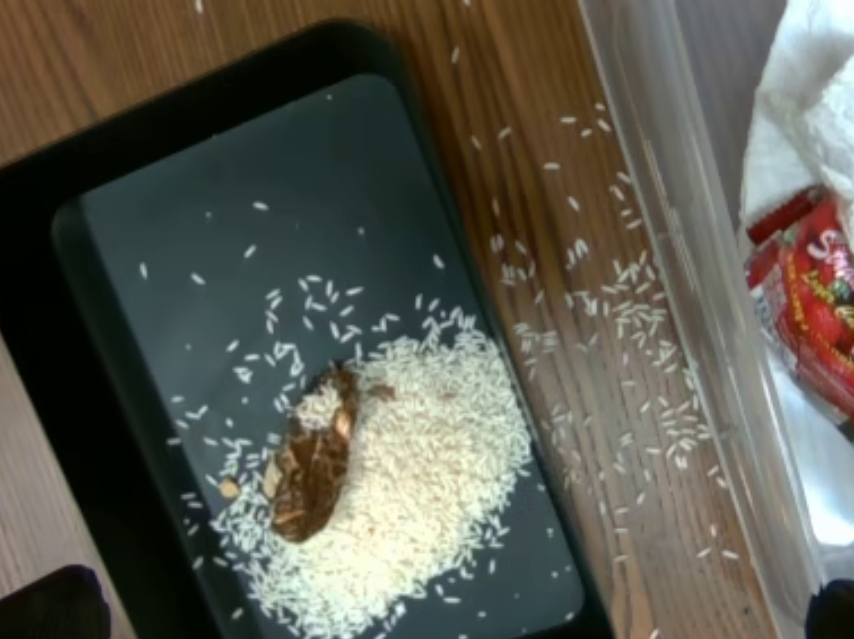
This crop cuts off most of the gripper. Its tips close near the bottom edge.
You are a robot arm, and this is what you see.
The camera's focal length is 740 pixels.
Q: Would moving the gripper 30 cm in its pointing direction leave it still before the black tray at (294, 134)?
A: nope
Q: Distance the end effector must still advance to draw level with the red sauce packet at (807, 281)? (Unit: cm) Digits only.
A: 17.7
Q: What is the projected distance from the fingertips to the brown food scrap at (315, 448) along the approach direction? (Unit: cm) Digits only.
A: 17.8
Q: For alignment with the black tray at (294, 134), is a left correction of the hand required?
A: yep
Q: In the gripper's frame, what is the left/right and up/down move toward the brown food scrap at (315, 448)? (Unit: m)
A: left by 0.059, then down by 0.093
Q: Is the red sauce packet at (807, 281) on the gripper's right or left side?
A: right
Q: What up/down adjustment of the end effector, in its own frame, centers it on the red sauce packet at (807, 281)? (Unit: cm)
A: down by 2.1
